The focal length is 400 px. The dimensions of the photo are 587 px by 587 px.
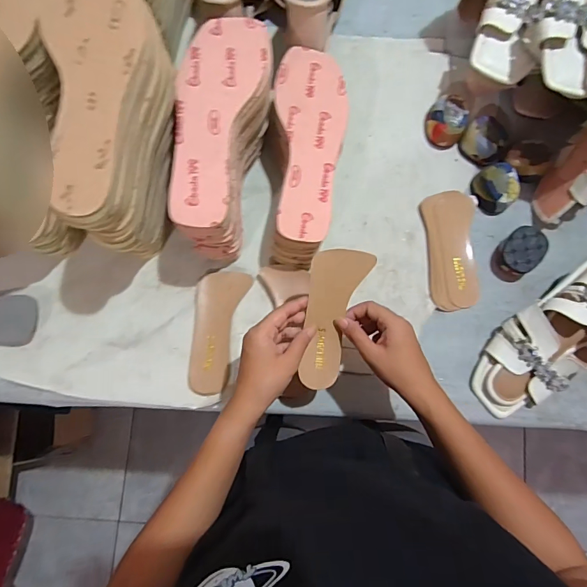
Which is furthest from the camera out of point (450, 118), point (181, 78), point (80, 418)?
point (80, 418)

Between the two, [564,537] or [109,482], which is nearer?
[564,537]

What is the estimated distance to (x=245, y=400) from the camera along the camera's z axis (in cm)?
37.3

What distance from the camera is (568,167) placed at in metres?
0.506

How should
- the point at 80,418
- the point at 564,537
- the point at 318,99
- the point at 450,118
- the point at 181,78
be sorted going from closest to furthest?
the point at 564,537
the point at 181,78
the point at 318,99
the point at 450,118
the point at 80,418

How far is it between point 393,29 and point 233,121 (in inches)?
14.01

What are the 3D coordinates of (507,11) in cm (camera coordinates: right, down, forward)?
(25.4, -33.3, 47.4)

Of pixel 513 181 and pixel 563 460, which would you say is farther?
pixel 563 460

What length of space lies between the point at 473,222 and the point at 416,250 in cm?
9.0

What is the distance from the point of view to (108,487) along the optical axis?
1213 mm

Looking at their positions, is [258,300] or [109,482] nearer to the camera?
[258,300]

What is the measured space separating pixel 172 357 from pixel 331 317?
0.706 ft

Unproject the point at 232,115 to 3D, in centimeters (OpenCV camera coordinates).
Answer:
(-6.1, -17.9, 41.6)

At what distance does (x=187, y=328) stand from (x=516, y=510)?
0.402 m

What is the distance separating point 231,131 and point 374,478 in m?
0.352

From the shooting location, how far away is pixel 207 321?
51.2 centimetres

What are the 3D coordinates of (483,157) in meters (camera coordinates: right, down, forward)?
(0.264, -0.187, 0.547)

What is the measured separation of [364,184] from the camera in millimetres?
560

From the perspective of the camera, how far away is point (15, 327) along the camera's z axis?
0.512 m

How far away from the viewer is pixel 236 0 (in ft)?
1.573

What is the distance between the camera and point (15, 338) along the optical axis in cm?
50.9

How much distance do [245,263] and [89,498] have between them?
3.567 ft

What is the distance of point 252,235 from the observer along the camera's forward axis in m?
0.542
